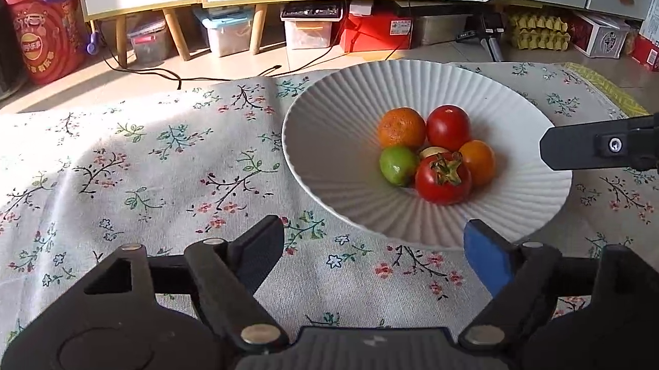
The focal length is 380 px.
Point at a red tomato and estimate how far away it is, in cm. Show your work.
Position in the image: (442, 180)
Edge pixels: (414, 186), (469, 172)
Size in the image = √((469 − 414)² + (186 − 172)²) = 57 px
Actual size ≈ 3.6 cm
Depth = focal length × actual size ÷ size in the image = 380 × 3.6 ÷ 57 = 24.0 cm
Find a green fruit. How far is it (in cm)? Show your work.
Position in the image: (398, 161)
Edge pixels: (391, 183), (404, 146)
Size in the image = √((404 − 391)² + (183 − 146)²) = 39 px
Actual size ≈ 2.7 cm
Depth = focal length × actual size ÷ size in the image = 380 × 2.7 ÷ 39 = 26.3 cm
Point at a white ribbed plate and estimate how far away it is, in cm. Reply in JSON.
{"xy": [329, 125], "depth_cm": 28.9}
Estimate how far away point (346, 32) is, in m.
1.16
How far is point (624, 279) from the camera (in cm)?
7.3
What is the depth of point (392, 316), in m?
0.19
